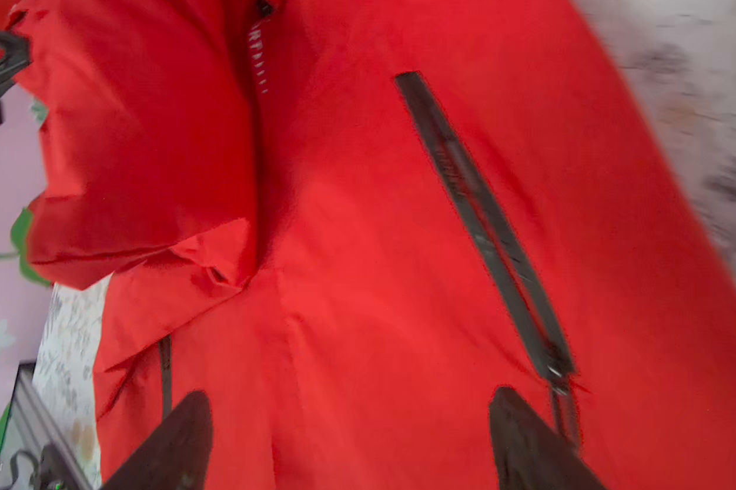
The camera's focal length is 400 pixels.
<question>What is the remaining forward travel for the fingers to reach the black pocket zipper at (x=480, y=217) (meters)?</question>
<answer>0.106</answer>
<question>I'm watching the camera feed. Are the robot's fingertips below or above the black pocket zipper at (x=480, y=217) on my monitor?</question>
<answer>below</answer>
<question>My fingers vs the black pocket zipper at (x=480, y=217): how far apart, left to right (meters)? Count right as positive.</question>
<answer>0.063</answer>
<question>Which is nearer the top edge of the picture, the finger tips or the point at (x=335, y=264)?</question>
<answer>the point at (x=335, y=264)</answer>
